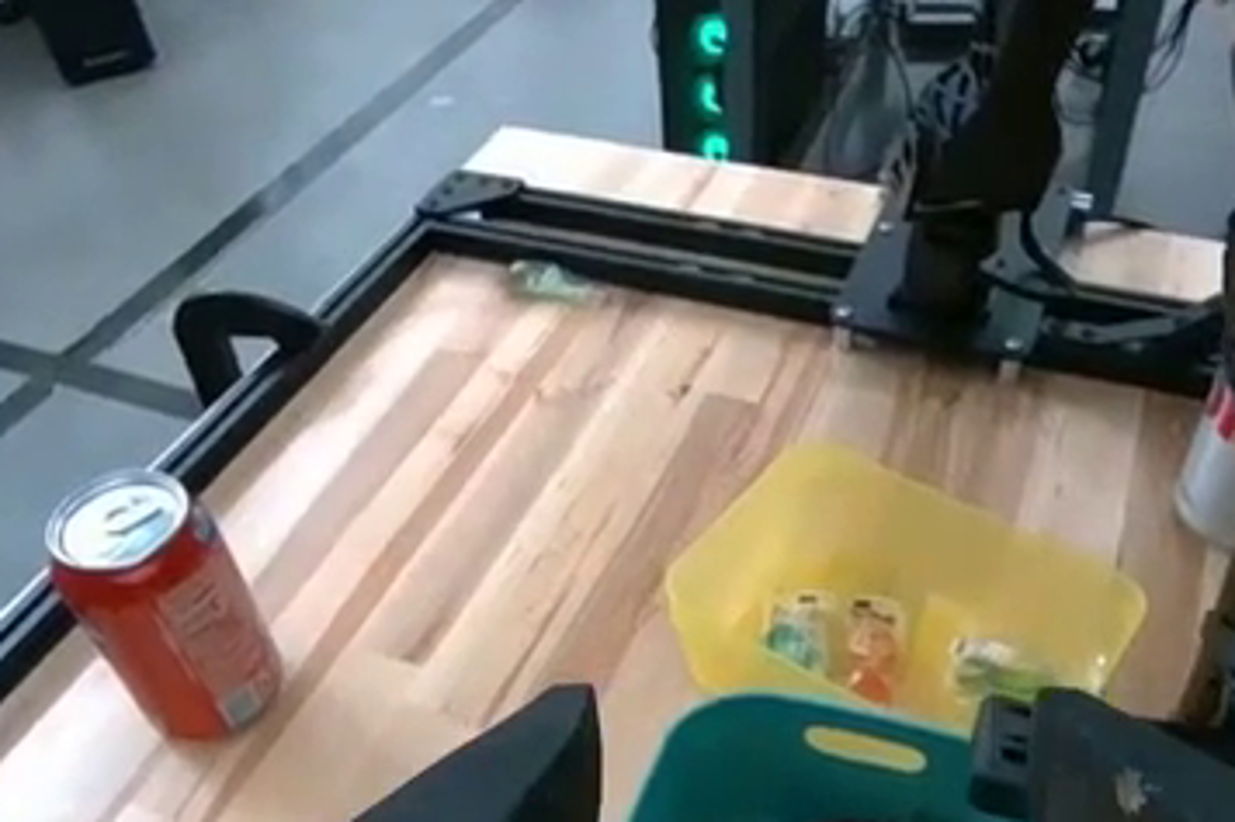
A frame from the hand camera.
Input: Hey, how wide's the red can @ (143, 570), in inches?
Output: 2.5
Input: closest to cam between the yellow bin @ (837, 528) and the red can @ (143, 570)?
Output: red can
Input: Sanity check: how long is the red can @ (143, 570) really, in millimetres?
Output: 127
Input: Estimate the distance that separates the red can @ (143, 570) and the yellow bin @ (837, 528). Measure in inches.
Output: 12.5
